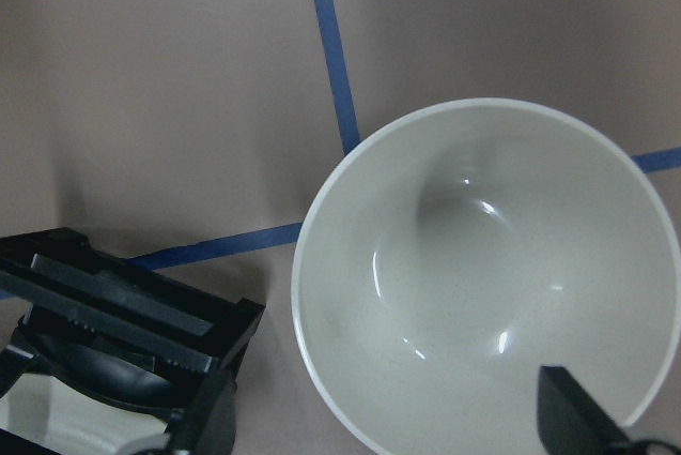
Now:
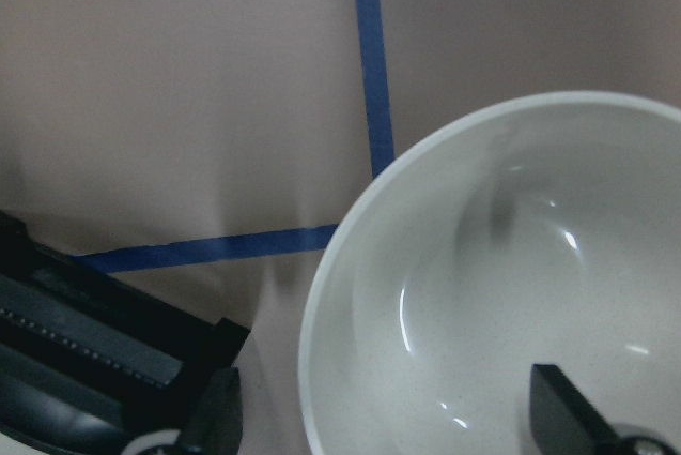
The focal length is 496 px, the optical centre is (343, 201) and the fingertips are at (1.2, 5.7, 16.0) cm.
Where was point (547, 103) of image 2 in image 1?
[462, 107]
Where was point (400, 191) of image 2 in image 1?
[360, 182]
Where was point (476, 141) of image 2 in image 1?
[415, 141]
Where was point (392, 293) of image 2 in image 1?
[368, 264]
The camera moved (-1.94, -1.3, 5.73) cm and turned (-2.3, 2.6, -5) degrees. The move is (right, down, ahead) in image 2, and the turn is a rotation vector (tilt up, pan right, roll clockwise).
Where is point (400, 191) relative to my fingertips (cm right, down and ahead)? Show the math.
In image 1: (360, 182)
Lens distortion: small
Without the rotation = (360, 182) rotated by (2.3, -2.6, 5) degrees = (340, 163)
Shift in x = 340 − 400 = -60 px
Pixels from centre = 340 − 343 = -3 px
Depth = (focal length × move right − pixels from centre × move ahead) / shift = (496 × (-1.94) − (-3) × 5.73) / (-60) = (-962.24 − (-17.19)) / (-60) = -945.05 / (-60) = 15.8 cm
Right of the camera = (x − centre x) × depth / focal length = (400 − 343) × 15.8 / 496 = 1.8 cm
Down from the camera = (y − centre y) × depth / focal length = (191 − 201) × 15.8 / 496 = -0.3 cm
Offset = (right, down, depth) − fingertips = (1.8, -0.3, 15.8) − (1.2, 5.7, 16.0) = (0.6, -6.0, -0.2) cm
Between the fingers? no
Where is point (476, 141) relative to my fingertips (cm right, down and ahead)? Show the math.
In image 1: (415, 141)
Lens distortion: small
Without the rotation = (415, 141) rotated by (2.3, -2.6, 5) degrees = (398, 127)
Shift in x = 398 − 476 = -78 px
Pixels from centre = 398 − 343 = 55 px
Depth = (focal length × move right − pixels from centre × move ahead) / shift = (496 × (-1.94) − 55 × 5.73) / (-78) = (-962.24 − 315.15) / (-78) = -1277.39 / (-78) = 16.4 cm
Right of the camera = (x − centre x) × depth / focal length = (476 − 343) × 16.4 / 496 = 4.4 cm
Down from the camera = (y − centre y) × depth / focal length = (141 − 201) × 16.4 / 496 = -2.0 cm
Offset = (right, down, depth) − fingertips = (4.4, -2.0, 16.4) − (1.2, 5.7, 16.0) = (3.2, -7.7, 0.4) cm
Between the fingers? no
